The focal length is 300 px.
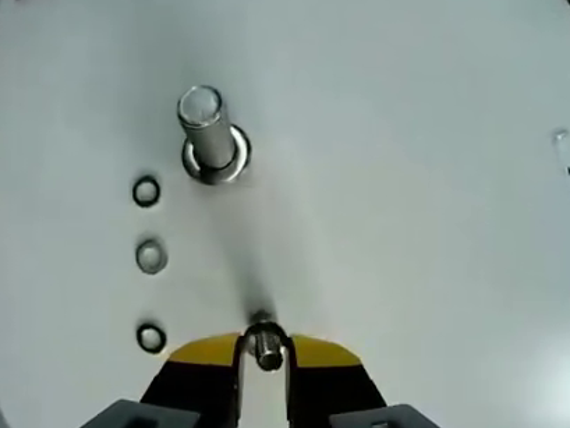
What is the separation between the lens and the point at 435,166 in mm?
178

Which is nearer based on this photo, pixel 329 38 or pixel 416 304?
pixel 416 304

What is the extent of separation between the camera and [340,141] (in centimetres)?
17.3

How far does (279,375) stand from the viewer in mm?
149

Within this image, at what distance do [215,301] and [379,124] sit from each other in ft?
0.479

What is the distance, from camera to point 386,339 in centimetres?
15.8

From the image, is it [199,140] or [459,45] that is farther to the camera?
[459,45]

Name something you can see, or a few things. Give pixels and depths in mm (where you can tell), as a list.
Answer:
- small upright bolt [269,352]
- large upright bolt [209,133]: 107 mm

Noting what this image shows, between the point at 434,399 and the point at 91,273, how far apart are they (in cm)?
23.8

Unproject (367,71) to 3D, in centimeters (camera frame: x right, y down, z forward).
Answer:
(5.9, -9.8, 18.4)

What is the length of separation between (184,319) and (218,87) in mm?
141

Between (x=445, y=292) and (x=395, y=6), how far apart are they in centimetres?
23.2

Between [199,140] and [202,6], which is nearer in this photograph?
[199,140]

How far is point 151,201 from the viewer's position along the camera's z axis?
15.5cm

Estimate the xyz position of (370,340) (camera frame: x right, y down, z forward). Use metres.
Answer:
(0.051, 0.074, 0.157)

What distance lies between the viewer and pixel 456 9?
214mm

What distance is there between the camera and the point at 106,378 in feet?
0.448

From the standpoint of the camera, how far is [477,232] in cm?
17.5
